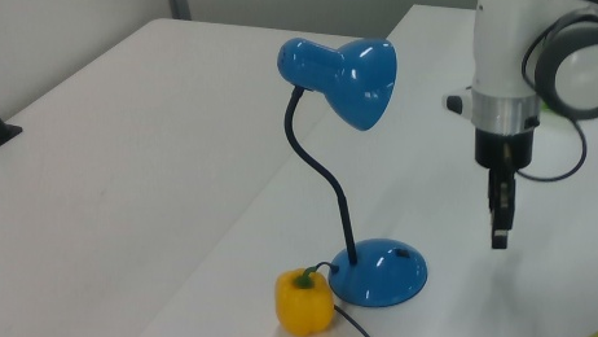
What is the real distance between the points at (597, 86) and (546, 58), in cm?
6.2
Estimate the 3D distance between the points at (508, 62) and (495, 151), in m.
0.118
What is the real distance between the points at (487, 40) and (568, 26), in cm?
9.9
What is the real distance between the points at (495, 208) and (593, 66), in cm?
24.2
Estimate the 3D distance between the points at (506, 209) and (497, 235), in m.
0.076
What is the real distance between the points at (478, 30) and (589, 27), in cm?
14.0
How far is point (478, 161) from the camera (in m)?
1.008
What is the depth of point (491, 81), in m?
0.937
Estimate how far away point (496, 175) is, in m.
1.000
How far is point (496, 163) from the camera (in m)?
0.989
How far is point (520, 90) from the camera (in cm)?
93.4
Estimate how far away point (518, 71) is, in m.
0.923
